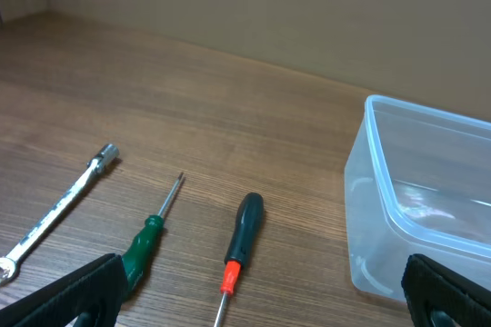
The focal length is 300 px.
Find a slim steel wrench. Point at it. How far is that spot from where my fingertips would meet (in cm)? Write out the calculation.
Where the fingertips would meet: pixel (263, 268), depth ≈ 9.5 cm
Slim steel wrench: pixel (6, 263), depth ≈ 20.5 cm
Forward = object depth - fingertip depth = 20.5 - 9.5 = 11.0 cm
Right of the fingertips ≈ -18.2 cm
Down from the fingertips ≈ 3.6 cm
Straight-line distance = √(forward² + right² + down²) = √(11.0² + (-18.2)² + 3.6²) = 21.6 cm
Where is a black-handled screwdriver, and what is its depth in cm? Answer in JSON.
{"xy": [251, 209], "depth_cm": 26.9}
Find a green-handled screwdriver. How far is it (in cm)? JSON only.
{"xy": [137, 254], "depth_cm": 22.1}
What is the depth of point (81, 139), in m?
0.32
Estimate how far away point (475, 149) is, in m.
0.34
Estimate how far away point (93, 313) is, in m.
0.08
